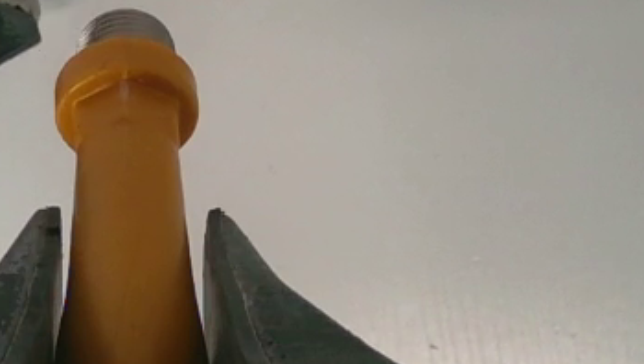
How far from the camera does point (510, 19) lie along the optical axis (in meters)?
0.26

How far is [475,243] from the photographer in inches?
11.19

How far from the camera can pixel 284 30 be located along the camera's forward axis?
307 millimetres

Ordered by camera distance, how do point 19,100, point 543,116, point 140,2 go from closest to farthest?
1. point 543,116
2. point 140,2
3. point 19,100

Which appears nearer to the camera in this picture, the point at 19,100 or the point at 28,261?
the point at 28,261

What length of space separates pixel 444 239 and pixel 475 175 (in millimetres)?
26

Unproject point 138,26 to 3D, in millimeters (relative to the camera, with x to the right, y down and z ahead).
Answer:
(-36, -31, 152)

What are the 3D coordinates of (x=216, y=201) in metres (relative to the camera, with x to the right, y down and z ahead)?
(-0.046, 0.008, 0.341)

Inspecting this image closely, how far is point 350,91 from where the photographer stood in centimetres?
29.7

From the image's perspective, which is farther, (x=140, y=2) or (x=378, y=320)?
(x=140, y=2)

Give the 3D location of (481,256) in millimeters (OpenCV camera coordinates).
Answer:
(51, 24, 284)

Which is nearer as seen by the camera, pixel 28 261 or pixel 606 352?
pixel 28 261

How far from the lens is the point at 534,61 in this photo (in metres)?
0.26

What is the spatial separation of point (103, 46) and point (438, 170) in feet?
0.54

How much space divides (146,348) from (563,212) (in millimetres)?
190

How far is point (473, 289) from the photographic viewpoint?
287mm

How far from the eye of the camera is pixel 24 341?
0.273 feet

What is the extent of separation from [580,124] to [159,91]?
0.16 m

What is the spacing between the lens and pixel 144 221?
119 millimetres

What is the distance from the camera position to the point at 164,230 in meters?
0.12

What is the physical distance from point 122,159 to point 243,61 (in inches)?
7.78

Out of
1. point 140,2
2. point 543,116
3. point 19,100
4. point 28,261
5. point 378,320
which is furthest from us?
point 19,100
